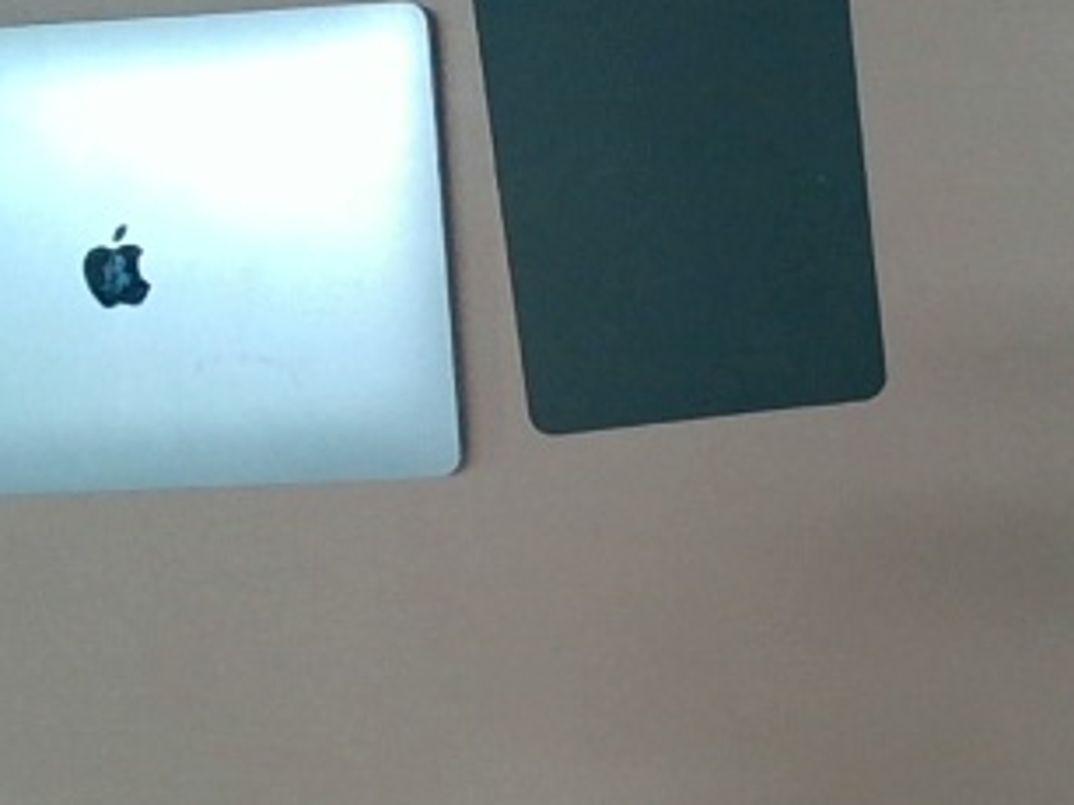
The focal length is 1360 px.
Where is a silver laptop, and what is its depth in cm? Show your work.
Position in the image: (106, 253)
Edge pixels: (97, 21), (126, 489)
Size in the image = √((126 - 97)² + (489 - 21)²) = 469 px
Actual size ≈ 21.2 cm
Distance = focal length · actual size / size in the image = 1360 · 21.2 / 469 = 61.5 cm
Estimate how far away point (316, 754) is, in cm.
65.1
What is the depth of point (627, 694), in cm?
64.2
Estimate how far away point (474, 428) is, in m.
0.625
